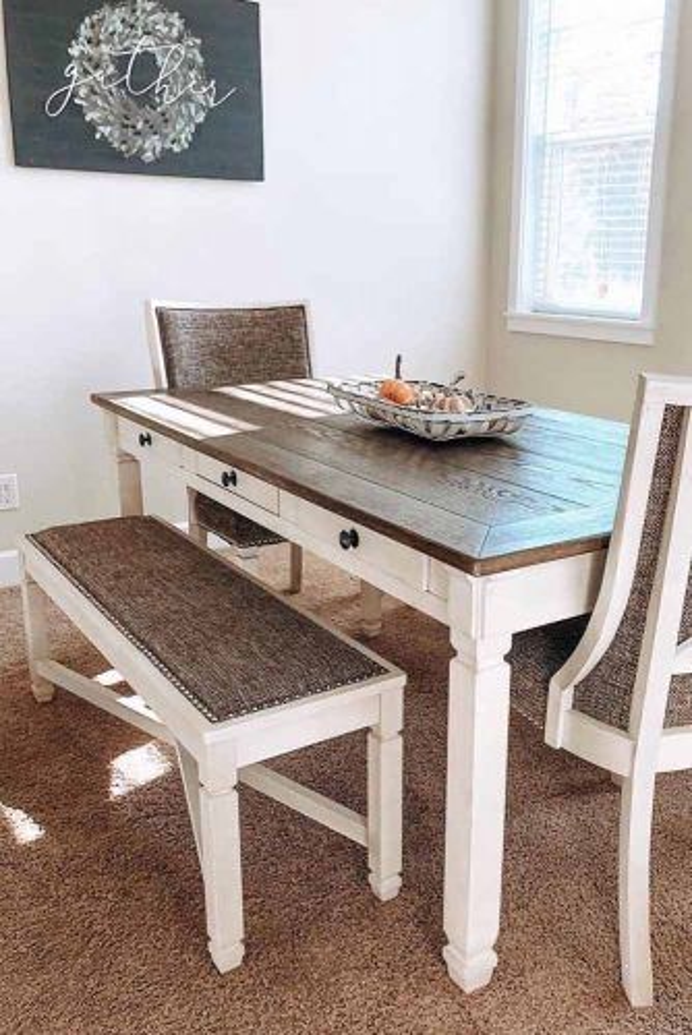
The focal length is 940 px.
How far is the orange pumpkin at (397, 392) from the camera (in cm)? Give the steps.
Edge pixels: (379, 386), (416, 398)
Real size ≈ 8.1 cm
Size in pixels = √((416 − 379)² + (398 − 386)²) = 39 px
Distance = focal length × real size / size in pixels = 940 × 8.1 / 39 = 195.2 cm
